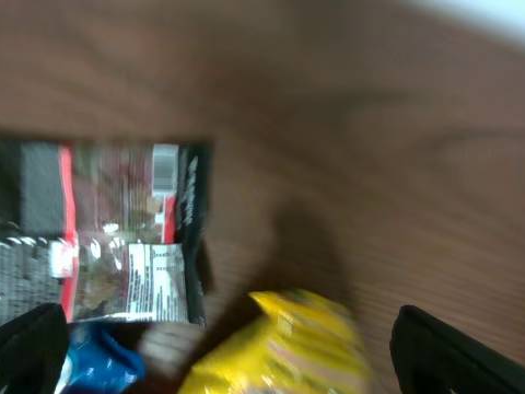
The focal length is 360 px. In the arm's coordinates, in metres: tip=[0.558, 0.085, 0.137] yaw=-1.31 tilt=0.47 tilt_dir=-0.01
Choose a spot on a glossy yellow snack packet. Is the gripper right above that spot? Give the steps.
Glossy yellow snack packet: pixel (293, 354)
Spot straight below the gripper: (196, 247)
Error right in the image ≈ 0.043 m
Error up in the image ≈ -0.041 m
Image right, in the arm's axes = (cos(yaw), sin(yaw)) = (cos(-1.31), sin(-1.31)) = (0.258, -0.966)
Image up, in the arm's axes = (-sin(yaw), cos(yaw)) = (0.966, 0.258)
Move = error right · image right + error up · image up = 0.043 · (0.258, -0.966) + (-0.041) · (0.966, 0.258) = (-0.029, -0.052) m
Goal = tip + move = (0.558, 0.085) + (-0.029, -0.052) = (0.529, 0.033) m
Length of the move = √((-0.029)² + (-0.052)²) = 0.060 m
Lined up (within 0.02 m)? 0.060 ≥ 0.02, so no
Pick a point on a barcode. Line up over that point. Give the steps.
Barcode: pixel (164, 151)
Spot straight below the gripper: (196, 247)
Error right in the image ≈ -0.022 m
Error up in the image ≈ 0.063 m
Image right, in the arm's axes = (cos(yaw), sin(yaw)) = (cos(-1.31), sin(-1.31)) = (0.258, -0.966)
Image up, in the arm's axes = (-sin(yaw), cos(yaw)) = (0.966, 0.258)
Move = error right · image right + error up · image up = -0.022 · (0.258, -0.966) + 0.063 · (0.966, 0.258) = (0.055, 0.038) m
Goal = tip + move = (0.558, 0.085) + (0.055, 0.038) = (0.613, 0.123) m
Length of the move = √(0.055² + 0.038²) = 0.067 m
Lined up before moving (within 0.02 m)? 0.067 ≥ 0.02, so no
